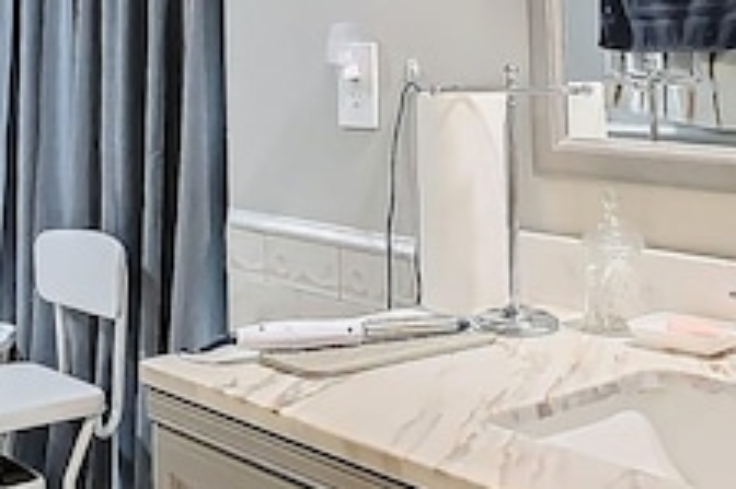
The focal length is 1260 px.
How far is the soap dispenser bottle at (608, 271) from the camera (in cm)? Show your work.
Edge pixels: (613, 192), (610, 336)
Real size: about 18.8 cm
Size in the image = sqrt((613 - 610)^2 + (336 - 192)^2) = 144 px
Depth = focal length * real size / size in the image = 1260 * 18.8 / 144 = 164.5 cm
